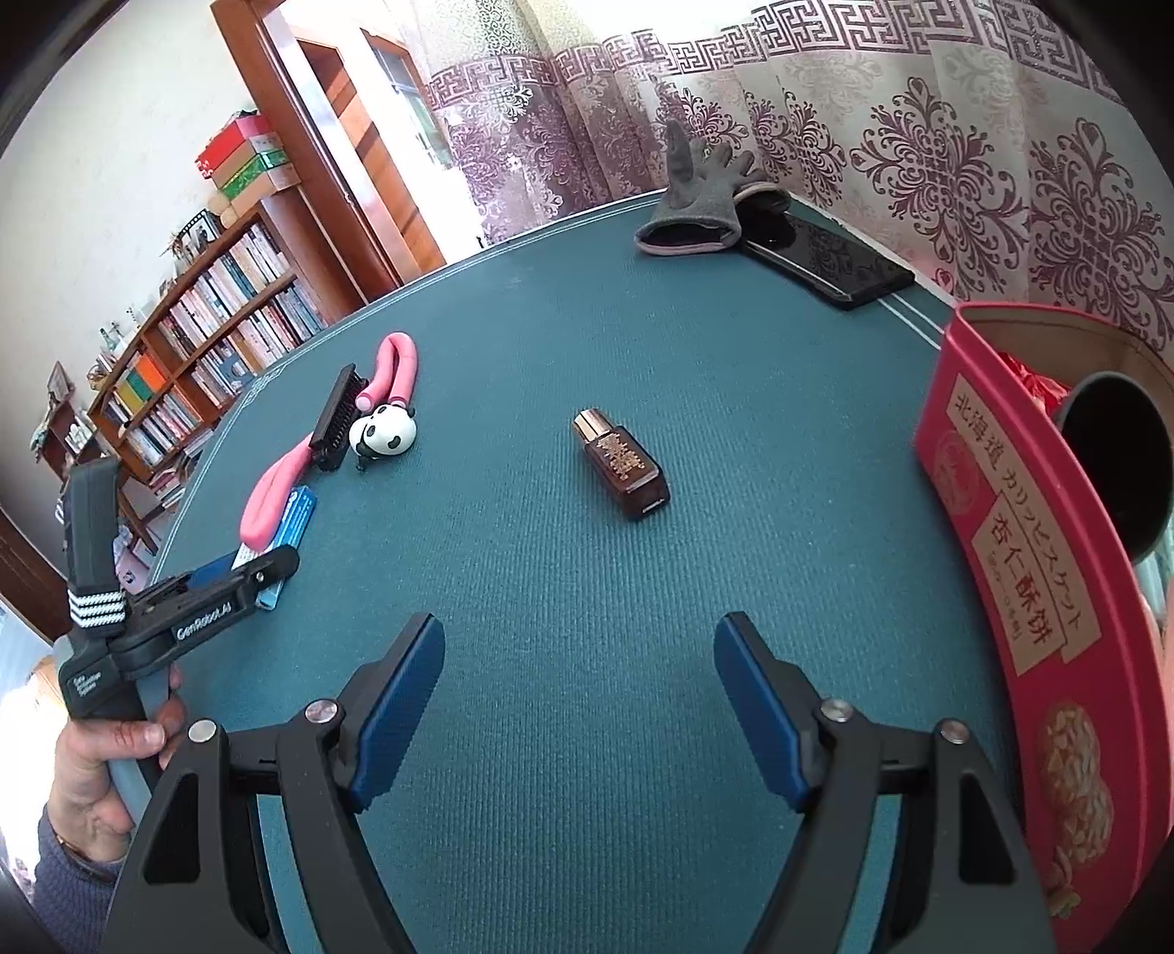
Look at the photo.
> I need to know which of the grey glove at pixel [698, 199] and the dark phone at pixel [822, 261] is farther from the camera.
grey glove
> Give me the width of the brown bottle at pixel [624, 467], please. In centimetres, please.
2.0
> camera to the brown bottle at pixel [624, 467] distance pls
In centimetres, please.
17.3
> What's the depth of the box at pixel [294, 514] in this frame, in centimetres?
25.6
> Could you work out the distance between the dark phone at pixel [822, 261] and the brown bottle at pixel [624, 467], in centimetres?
22.0
